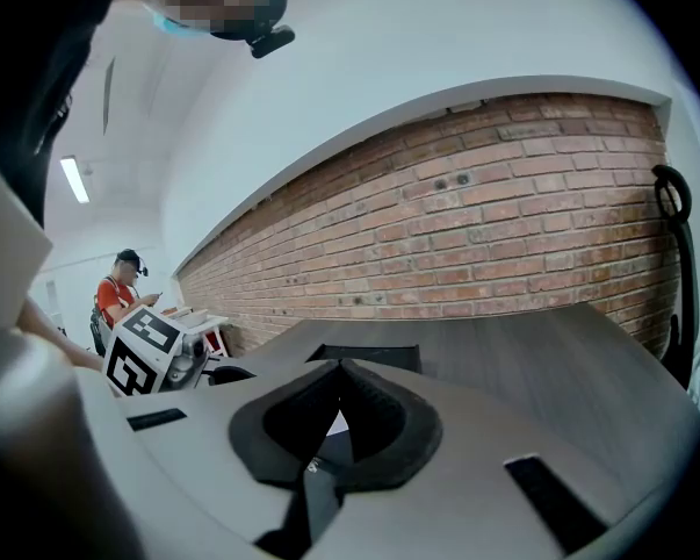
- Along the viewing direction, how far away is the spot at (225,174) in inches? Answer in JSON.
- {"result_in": 31.1}
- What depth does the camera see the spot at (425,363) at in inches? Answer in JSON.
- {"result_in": 15.7}
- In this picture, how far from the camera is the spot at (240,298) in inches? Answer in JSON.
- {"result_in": 49.5}
